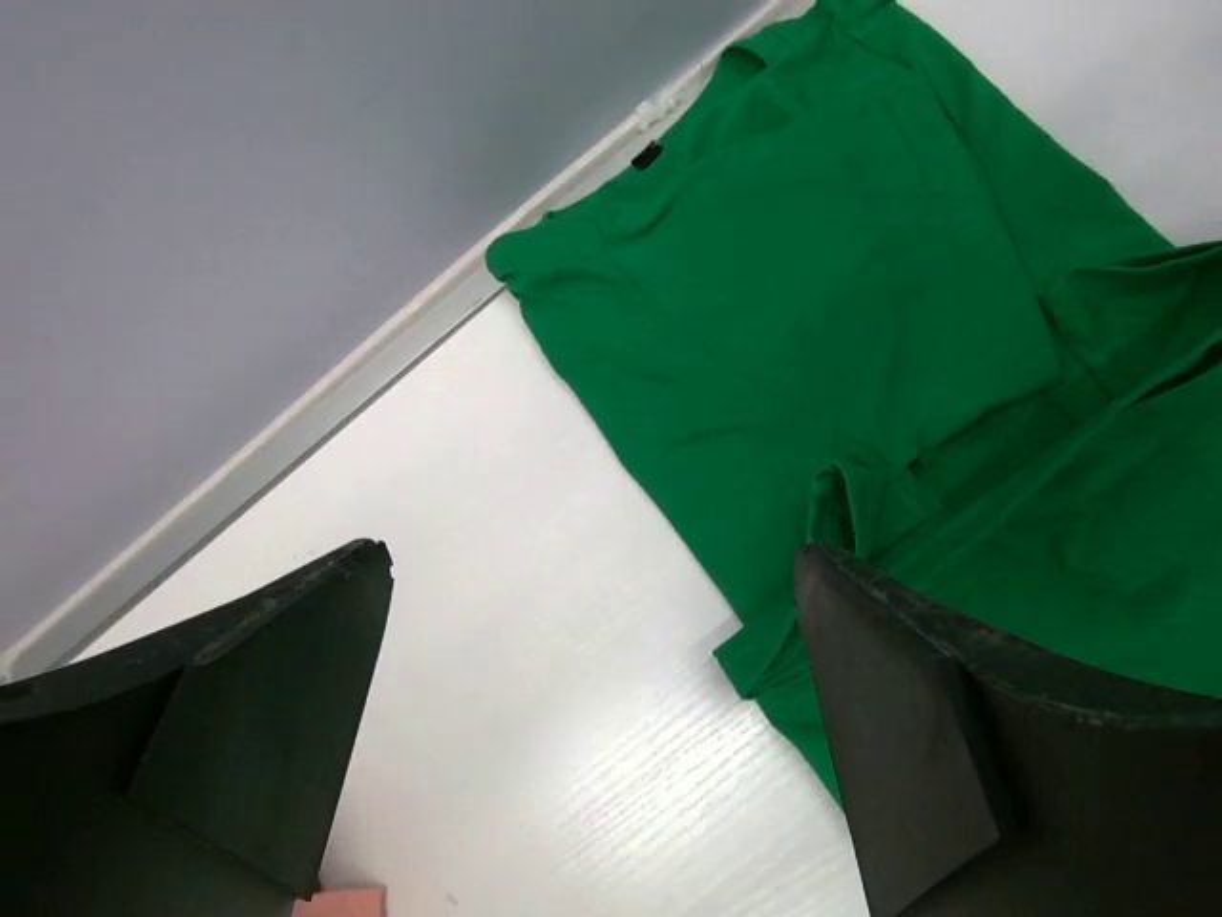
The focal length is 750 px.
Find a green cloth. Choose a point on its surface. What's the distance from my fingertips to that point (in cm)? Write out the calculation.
Where the fingertips would meet: at (586, 551), depth ≈ 14.9 cm
Green cloth: at (867, 323), depth ≈ 33.5 cm
Forward = object depth − fingertip depth = 33.5 − 14.9 = 18.6 cm
Right of the fingertips ≈ 11.9 cm
Down from the fingertips ≈ -8.2 cm
Distance = √(forward² + right² + down²) = √(18.6² + 11.9² + (-8.2)²) = 23.6 cm
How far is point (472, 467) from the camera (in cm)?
39.5
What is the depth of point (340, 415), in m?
0.429
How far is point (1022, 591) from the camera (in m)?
0.295
